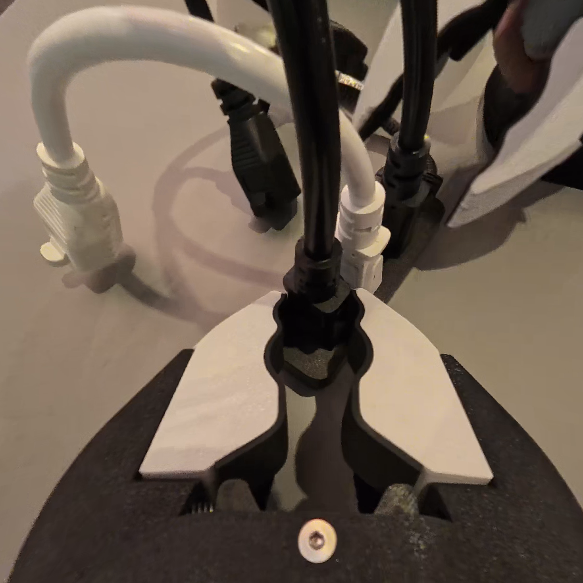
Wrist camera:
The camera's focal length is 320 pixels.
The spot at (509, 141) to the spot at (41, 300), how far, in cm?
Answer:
23.5
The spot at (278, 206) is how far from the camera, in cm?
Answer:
18.7
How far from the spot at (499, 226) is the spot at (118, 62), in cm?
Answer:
29.6
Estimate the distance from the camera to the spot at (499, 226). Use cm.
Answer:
19.0
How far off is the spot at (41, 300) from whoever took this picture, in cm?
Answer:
18.1
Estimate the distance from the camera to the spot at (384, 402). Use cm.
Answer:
7.4
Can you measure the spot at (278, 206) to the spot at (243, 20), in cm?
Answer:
20.4
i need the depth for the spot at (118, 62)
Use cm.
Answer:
26.8
